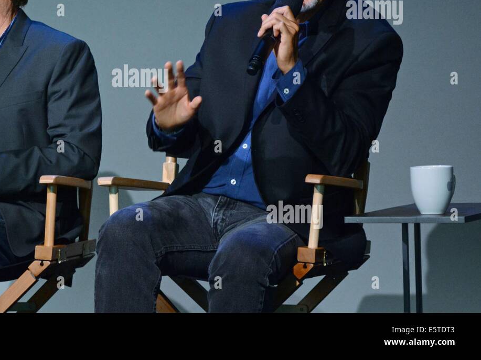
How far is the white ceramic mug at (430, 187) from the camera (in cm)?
469.5
